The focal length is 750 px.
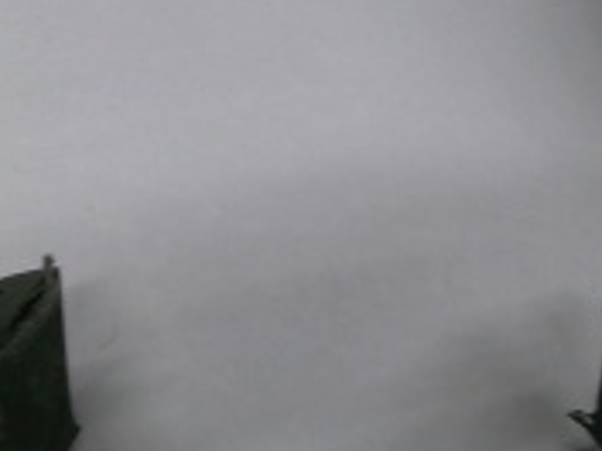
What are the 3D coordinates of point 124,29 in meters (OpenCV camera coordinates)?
(-0.033, -0.036, 0.139)

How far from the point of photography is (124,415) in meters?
0.101

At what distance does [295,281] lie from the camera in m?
0.114

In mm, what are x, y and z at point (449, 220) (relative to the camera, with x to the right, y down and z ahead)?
(24, -1, 124)

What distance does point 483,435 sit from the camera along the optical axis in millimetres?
104

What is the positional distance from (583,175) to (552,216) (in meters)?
0.011

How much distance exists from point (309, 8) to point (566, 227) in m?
0.064

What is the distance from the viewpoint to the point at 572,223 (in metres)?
0.126

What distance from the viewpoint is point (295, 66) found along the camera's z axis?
0.455 ft

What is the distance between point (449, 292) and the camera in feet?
0.381

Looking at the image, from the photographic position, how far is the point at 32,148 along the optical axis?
123mm

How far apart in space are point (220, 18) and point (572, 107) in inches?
2.66

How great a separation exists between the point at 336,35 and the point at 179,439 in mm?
82

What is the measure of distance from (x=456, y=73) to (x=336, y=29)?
2.4cm

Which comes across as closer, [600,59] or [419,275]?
[419,275]

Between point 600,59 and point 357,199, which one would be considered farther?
point 600,59

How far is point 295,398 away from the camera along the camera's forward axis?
0.342ft

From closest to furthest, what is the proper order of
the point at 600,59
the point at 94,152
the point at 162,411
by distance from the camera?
the point at 162,411
the point at 94,152
the point at 600,59

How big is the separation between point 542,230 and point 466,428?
3.8cm

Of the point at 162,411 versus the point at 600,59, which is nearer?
the point at 162,411

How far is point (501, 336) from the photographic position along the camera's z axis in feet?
0.370

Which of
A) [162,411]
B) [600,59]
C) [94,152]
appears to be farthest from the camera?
[600,59]

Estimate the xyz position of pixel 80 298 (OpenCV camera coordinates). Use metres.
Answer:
(-0.033, 0.011, 0.109)
